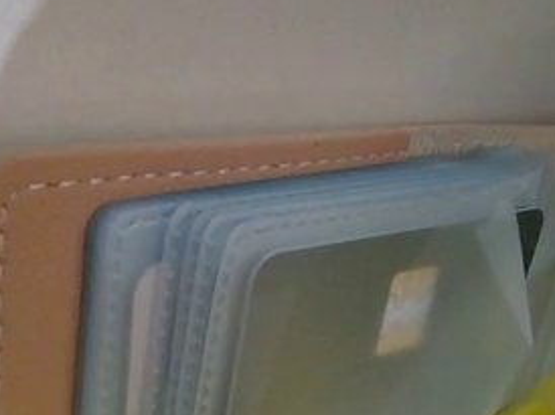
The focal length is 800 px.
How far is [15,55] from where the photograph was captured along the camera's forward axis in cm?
6.8

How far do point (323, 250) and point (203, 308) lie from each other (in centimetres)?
1.6

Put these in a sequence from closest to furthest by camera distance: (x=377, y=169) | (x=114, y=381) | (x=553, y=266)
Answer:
(x=114, y=381) → (x=377, y=169) → (x=553, y=266)

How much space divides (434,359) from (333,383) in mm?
19

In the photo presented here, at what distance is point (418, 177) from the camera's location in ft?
0.32

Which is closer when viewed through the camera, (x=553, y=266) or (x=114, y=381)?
(x=114, y=381)

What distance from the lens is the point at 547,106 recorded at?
130mm

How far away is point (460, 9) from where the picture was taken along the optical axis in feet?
0.35

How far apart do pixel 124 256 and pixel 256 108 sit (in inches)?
0.97

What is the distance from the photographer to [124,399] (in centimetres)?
7.8

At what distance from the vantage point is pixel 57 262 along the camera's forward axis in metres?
0.07

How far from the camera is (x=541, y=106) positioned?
0.422 feet

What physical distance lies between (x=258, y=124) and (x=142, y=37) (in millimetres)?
19

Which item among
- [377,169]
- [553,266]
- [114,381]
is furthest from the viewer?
[553,266]

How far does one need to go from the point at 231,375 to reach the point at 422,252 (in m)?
0.03

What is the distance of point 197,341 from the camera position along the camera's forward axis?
0.257ft

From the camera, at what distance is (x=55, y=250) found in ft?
0.24

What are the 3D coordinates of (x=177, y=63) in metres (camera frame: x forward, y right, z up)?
(0.080, -0.010, 0.014)

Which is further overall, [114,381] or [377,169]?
[377,169]

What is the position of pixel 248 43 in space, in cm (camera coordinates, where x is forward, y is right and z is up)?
(8.6, -0.3, 1.7)

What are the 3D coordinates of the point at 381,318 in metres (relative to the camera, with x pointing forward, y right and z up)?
(0.097, 0.012, -0.014)

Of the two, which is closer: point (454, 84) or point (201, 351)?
point (201, 351)
